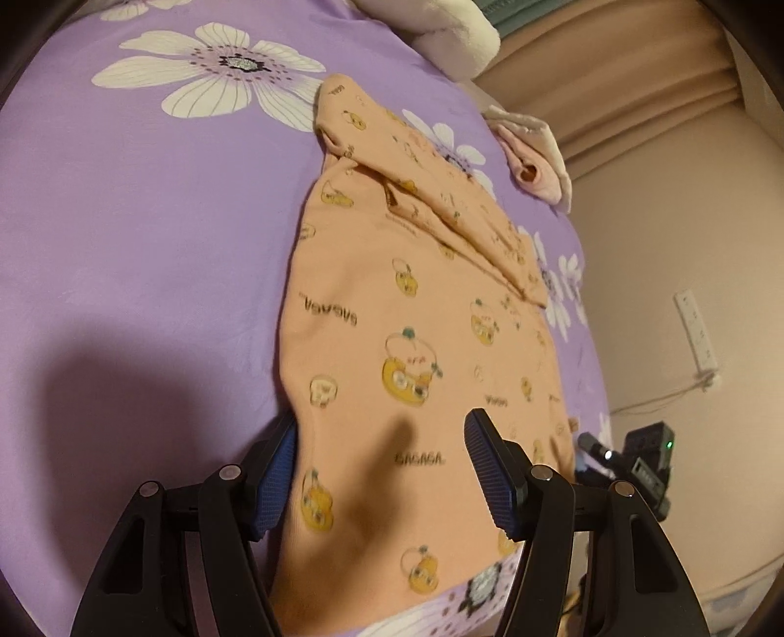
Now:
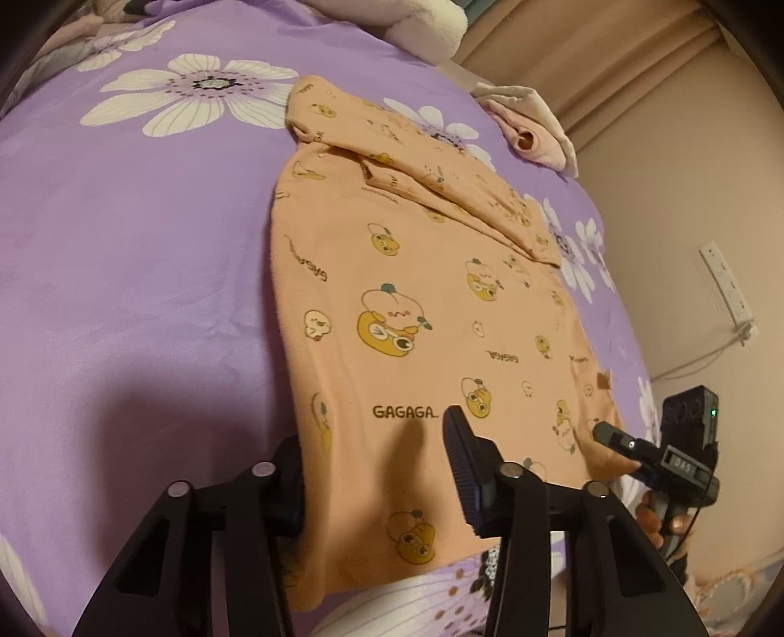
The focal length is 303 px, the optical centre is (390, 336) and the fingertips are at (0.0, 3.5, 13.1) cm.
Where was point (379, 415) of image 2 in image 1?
[399, 462]
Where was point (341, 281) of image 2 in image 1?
[368, 325]
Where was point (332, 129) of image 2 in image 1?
[362, 144]
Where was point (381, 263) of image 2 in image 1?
[403, 304]
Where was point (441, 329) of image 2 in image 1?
[449, 375]
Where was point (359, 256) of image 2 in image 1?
[385, 296]
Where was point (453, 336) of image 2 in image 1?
[458, 382]
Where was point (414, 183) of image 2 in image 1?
[432, 215]
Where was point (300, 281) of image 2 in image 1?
[333, 322]
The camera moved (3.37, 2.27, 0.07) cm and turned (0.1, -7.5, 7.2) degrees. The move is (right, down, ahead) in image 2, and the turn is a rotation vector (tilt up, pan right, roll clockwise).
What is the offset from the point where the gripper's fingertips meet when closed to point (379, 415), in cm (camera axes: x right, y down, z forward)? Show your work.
Same point in image 1: (399, 462)
Lens distortion: small
Corrected for the turn = (399, 462) rotated by (-0.1, 7.5, -7.2) degrees = (455, 460)
Disparity in x = 455 - 379 = 76 px
Pixels from centre = 455 - 390 = 65 px
Depth = (focal length · move right - pixels from centre · move ahead) / disparity = (303 · 3.37 - 65 · 0.07) / 76 = (1021.11 - 4.55) / 76 = 1016.56 / 76 = 13.4 cm
Right of the camera = (x - centre x) · depth / focal length = (379 - 390) · 13.4 / 303 = -0.5 cm
Down from the camera = (y - centre y) · depth / focal length = (415 - 336) · 13.4 / 303 = 3.5 cm
From the fingertips = (right, down, depth) - fingertips = (-0.5, 3.5, 13.4) - (0.0, 3.5, 13.1) = (-0.5, 0.0, 0.3) cm
Between the fingers? yes
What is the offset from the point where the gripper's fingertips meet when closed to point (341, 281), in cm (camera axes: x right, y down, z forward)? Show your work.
Same point in image 1: (368, 325)
Lens distortion: small
Corrected for the turn = (368, 325) rotated by (-0.1, 7.5, -7.2) degrees = (406, 326)
Disparity in x = 406 - 341 = 65 px
Pixels from centre = 406 - 390 = 16 px
Depth = (focal length · move right - pixels from centre · move ahead) / disparity = (303 · 3.37 - 16 · 0.07) / 65 = (1021.11 - 1.12) / 65 = 1019.99 / 65 = 15.7 cm
Right of the camera = (x - centre x) · depth / focal length = (341 - 390) · 15.7 / 303 = -2.5 cm
Down from the camera = (y - centre y) · depth / focal length = (281 - 336) · 15.7 / 303 = -2.8 cm
From the fingertips = (right, down, depth) - fingertips = (-2.5, -2.8, 15.7) - (0.0, 3.5, 13.1) = (-2.5, -6.3, 2.6) cm
Between the fingers? no
